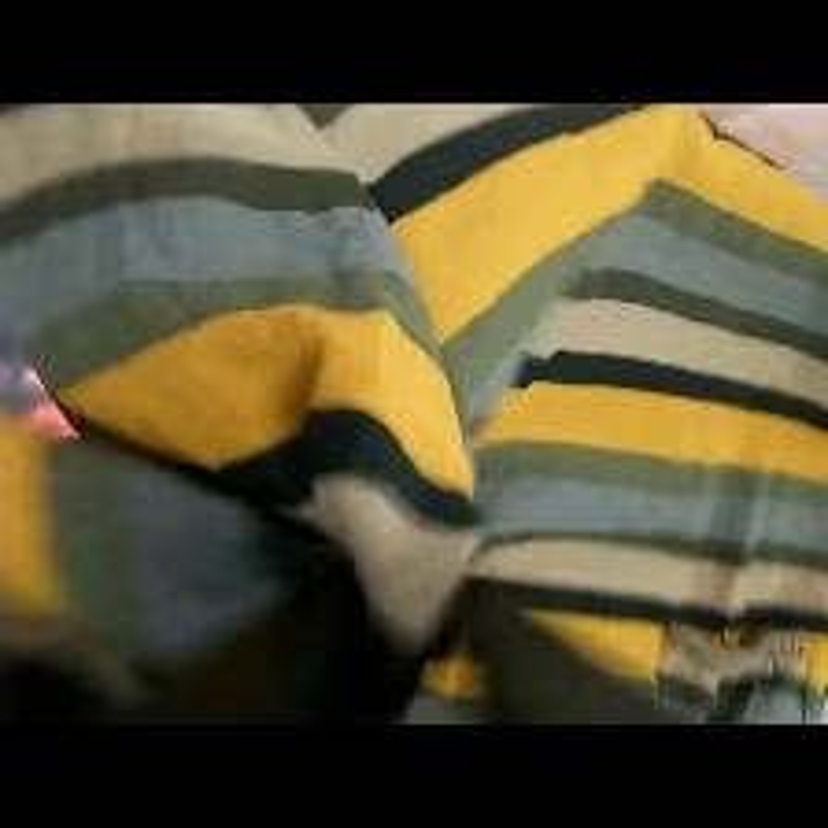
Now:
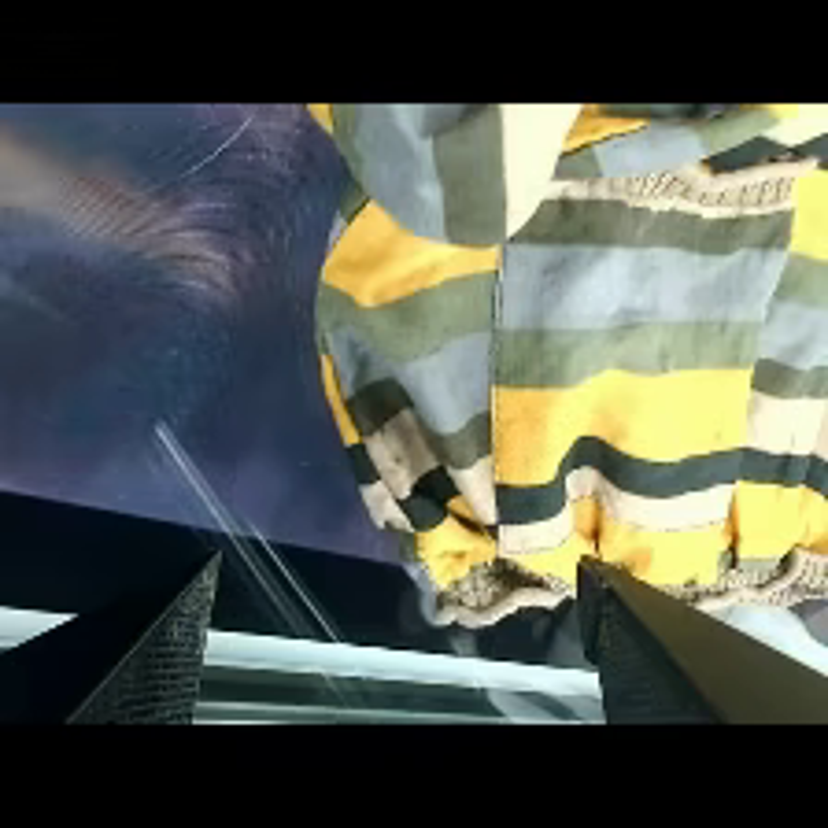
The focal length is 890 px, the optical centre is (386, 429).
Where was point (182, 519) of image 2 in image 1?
out of view
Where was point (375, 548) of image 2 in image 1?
out of view
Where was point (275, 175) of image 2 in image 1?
out of view
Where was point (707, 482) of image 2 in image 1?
out of view
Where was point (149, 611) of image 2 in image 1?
on the gripper
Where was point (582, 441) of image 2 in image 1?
out of view
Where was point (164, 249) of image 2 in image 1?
out of view
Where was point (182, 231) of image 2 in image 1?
out of view
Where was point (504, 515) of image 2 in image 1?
out of view
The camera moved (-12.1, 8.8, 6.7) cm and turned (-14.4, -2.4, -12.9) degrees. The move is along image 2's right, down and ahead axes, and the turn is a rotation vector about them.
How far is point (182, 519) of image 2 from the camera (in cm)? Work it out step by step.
In image 1: out of view, so can't triangulate
Estimated depth ≈ 25.2 cm
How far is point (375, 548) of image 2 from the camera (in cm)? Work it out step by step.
In image 1: out of view, so can't triangulate
Estimated depth ≈ 29.4 cm
